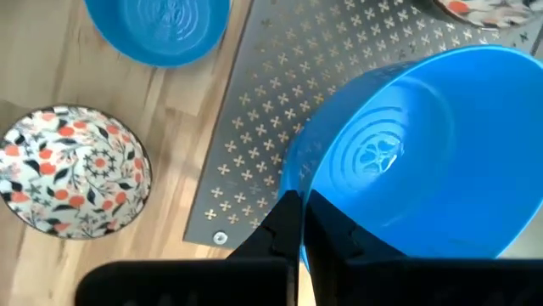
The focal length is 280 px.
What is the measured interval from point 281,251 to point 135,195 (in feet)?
0.830

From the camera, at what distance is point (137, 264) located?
3.6 cm

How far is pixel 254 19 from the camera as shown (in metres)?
0.170

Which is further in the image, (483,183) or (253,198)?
(253,198)

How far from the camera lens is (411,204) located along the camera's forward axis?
163 millimetres

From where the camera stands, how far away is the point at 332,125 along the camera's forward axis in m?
0.108

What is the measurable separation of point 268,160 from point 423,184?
0.097 metres

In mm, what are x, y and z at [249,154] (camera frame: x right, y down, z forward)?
(-17, 0, 185)

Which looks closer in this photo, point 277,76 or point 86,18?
point 277,76

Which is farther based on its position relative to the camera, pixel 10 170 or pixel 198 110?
pixel 198 110

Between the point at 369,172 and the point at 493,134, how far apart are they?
62 millimetres

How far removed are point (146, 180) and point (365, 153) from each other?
7.98 inches

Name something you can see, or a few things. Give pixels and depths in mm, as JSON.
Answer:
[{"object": "blue bowl", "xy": [428, 153], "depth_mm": 157}]

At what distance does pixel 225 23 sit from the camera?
0.255 meters

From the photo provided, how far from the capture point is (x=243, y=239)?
196 millimetres

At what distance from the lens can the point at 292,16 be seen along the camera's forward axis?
6.86 inches

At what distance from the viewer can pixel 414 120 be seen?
0.148m

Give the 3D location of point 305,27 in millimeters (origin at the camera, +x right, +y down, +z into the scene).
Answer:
(20, -82, 177)
